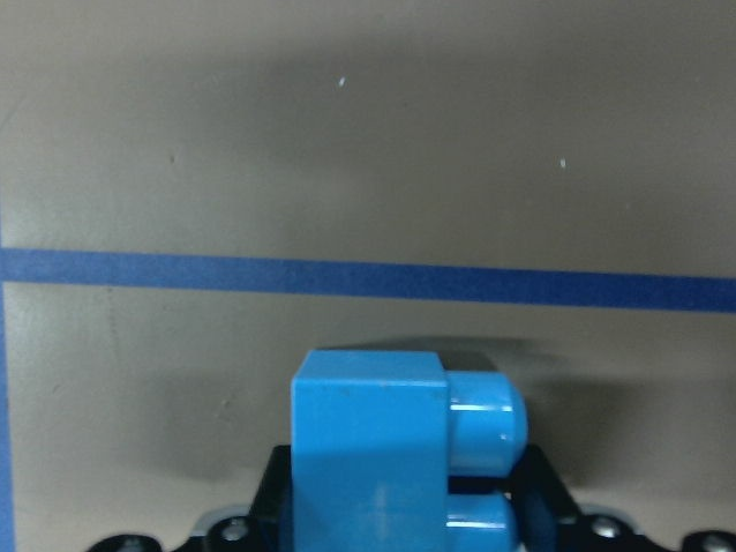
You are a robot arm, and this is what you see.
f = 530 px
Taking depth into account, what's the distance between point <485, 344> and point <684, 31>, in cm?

About 10.2 cm, straight-line.

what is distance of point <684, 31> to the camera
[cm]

The camera is 14.5 cm from point <684, 31>.

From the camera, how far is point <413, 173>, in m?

0.152 m from the camera.

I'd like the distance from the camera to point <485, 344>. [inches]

6.1 in or so.

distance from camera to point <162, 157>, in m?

The depth is 0.154 m.

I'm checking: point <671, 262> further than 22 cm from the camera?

no

